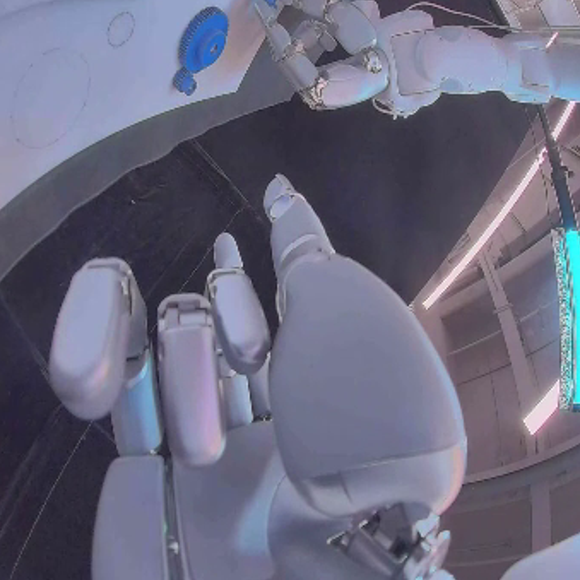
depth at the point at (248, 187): 92 cm
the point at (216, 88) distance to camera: 28 cm
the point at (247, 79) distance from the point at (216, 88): 9 cm
